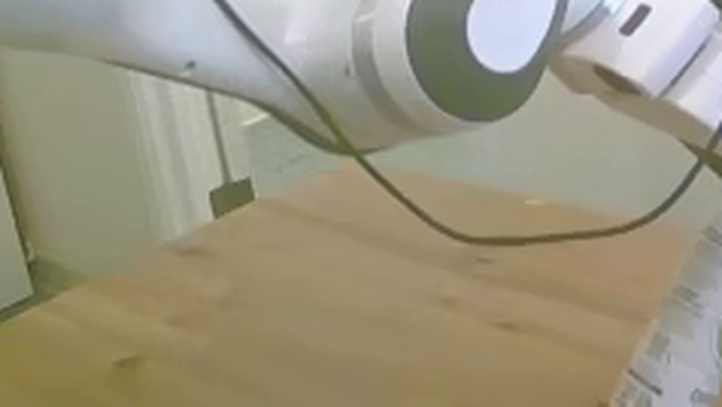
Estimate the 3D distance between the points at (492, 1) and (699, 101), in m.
0.131
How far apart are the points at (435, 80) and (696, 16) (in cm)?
15.2
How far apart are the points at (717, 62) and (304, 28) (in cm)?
22.9
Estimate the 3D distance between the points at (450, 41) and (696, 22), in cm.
14.3
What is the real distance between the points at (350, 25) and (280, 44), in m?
0.054
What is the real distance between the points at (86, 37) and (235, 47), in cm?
13.0
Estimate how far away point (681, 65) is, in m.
0.643
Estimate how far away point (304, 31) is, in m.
0.667
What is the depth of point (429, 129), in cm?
62.3
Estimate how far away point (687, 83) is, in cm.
64.7
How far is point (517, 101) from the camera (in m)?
0.609
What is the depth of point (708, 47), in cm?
65.3
